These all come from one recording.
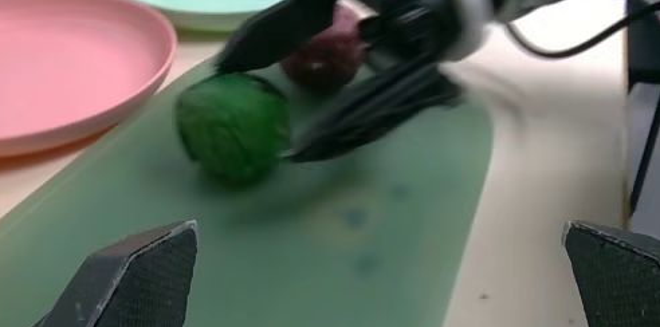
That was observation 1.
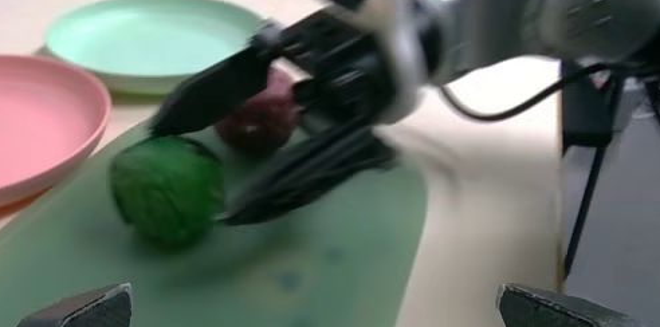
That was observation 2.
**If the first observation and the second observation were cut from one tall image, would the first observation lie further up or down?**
down

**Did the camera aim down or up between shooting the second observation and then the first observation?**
down

